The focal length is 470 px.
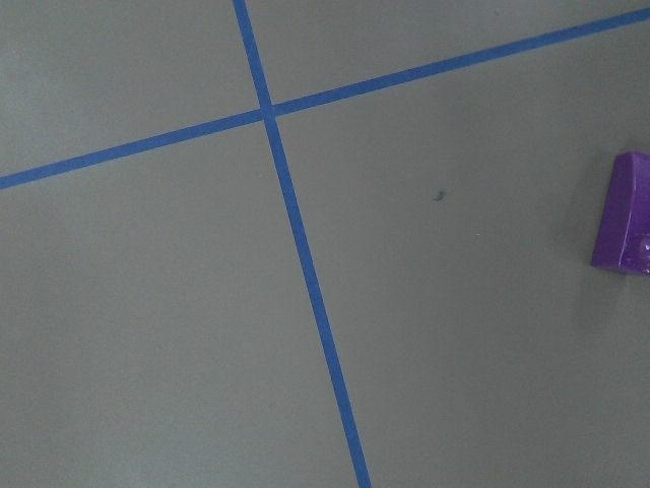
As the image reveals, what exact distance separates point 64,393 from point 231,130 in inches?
10.14

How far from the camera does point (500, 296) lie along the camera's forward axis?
388mm

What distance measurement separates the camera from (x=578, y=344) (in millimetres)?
387

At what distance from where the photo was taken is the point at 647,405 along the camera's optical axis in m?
0.385

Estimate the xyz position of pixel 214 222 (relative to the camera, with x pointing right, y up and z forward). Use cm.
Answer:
(-9.2, 2.0, 39.2)

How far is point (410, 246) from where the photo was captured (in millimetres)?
390

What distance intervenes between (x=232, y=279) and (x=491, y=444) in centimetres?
25.1

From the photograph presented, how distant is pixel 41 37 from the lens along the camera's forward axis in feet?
1.304

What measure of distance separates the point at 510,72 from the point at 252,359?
12.59 inches

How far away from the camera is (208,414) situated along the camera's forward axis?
38.7 centimetres

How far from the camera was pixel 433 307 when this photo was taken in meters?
0.389

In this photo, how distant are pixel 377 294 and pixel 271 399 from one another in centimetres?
12.2

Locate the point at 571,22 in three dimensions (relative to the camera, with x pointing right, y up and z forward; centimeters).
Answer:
(20.6, 18.8, 39.4)

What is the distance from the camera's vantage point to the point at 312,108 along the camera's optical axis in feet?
1.293

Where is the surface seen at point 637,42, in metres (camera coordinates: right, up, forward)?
(0.261, 0.171, 0.393)

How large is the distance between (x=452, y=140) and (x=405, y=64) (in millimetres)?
75

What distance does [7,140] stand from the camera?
1.297 ft

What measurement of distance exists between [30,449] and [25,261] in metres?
0.155
